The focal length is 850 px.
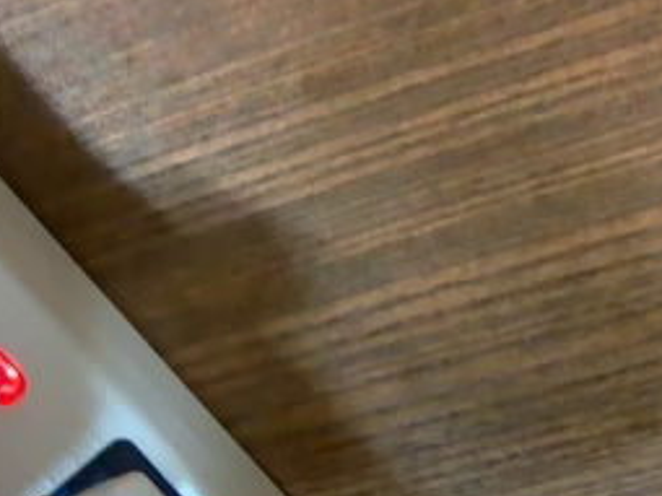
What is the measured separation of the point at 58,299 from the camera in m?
0.117

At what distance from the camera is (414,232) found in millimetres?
120

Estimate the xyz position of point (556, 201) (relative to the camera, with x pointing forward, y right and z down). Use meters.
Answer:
(0.115, 0.032, -0.007)

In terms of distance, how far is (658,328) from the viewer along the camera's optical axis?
4.50 inches

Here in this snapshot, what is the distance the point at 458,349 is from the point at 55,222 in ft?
0.202

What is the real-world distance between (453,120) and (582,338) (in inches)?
1.42

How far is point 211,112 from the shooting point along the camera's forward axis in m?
0.124

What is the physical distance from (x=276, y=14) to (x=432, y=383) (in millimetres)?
57

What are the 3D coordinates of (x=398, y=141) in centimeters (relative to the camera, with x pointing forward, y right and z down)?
(11.9, 1.0, -1.5)

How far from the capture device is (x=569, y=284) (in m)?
0.116

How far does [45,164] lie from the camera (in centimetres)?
13.0

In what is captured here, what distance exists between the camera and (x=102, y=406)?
111mm

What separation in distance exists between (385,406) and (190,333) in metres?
0.030

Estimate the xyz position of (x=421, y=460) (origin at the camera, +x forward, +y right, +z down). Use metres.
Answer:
(0.124, 0.014, 0.031)

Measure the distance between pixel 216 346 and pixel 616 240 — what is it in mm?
60

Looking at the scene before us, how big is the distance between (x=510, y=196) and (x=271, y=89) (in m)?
0.037

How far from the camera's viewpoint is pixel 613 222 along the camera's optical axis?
114mm

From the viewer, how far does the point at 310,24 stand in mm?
120
